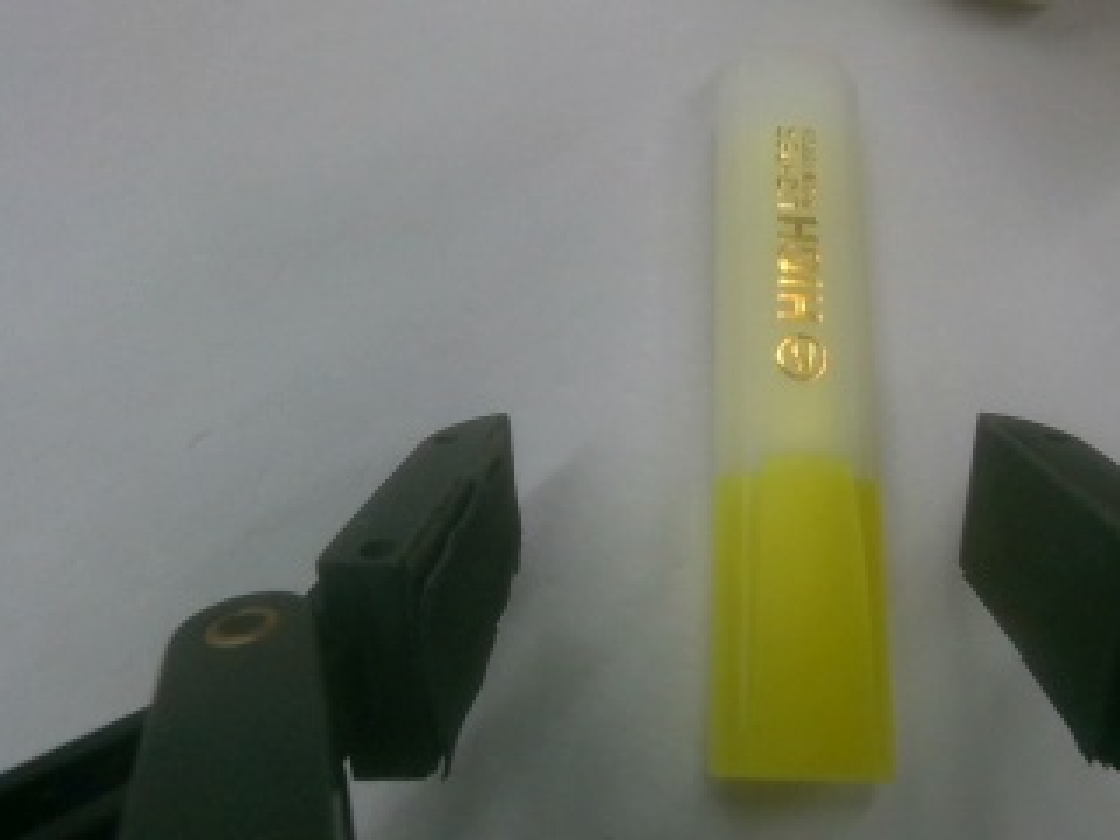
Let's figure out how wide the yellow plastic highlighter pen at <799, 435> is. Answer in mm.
25
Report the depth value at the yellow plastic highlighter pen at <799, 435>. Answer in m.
0.111
